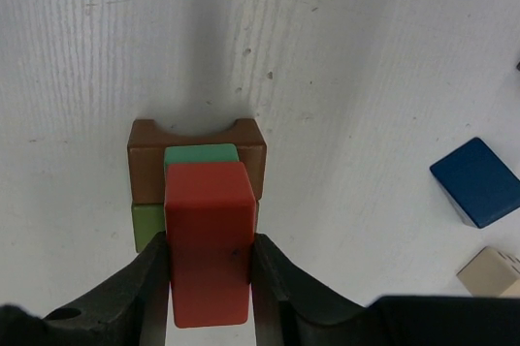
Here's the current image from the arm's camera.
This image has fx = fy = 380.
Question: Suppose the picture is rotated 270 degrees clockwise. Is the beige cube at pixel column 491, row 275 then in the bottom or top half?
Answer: Top.

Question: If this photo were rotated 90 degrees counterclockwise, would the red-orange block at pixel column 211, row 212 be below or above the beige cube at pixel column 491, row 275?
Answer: Below.

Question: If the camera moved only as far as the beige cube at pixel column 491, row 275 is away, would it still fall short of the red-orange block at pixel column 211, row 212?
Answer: No.

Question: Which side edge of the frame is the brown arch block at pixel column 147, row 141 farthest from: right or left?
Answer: Right.

